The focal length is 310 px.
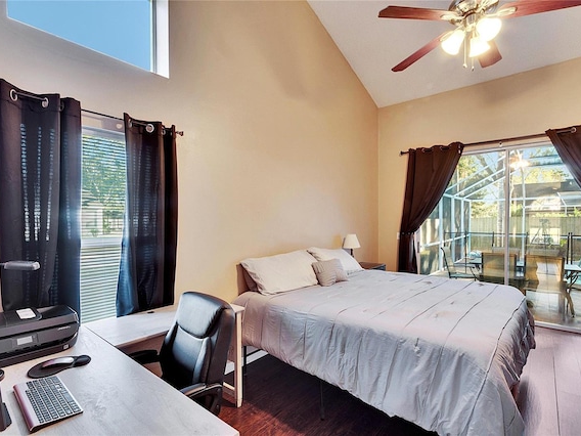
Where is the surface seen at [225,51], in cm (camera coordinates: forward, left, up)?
(285, 59, 152)

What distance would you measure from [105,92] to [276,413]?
2.49m

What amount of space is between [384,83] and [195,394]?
4554mm

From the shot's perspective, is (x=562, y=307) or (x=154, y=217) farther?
(x=562, y=307)

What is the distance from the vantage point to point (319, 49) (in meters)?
3.91

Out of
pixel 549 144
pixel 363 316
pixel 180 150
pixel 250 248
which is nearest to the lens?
pixel 363 316

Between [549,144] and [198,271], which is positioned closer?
[198,271]

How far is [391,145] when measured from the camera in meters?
4.88

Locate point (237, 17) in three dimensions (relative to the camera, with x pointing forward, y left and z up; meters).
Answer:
(2.94, 0.50, 1.89)

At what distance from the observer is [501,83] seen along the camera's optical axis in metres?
3.90

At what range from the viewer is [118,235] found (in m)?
2.23

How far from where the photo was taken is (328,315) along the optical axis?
2.12 m

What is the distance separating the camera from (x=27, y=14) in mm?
1843

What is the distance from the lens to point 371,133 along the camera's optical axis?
4.87 meters

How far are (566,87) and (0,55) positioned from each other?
5.12 m

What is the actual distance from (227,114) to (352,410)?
8.64 feet

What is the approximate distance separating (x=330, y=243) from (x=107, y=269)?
2574mm

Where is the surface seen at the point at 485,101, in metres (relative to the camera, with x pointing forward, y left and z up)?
(4.02, -2.58, 1.54)

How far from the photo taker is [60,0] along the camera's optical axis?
6.57 feet

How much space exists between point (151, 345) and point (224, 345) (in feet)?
3.31

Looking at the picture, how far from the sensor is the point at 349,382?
75.8 inches

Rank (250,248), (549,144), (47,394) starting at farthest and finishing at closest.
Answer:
(549,144), (250,248), (47,394)
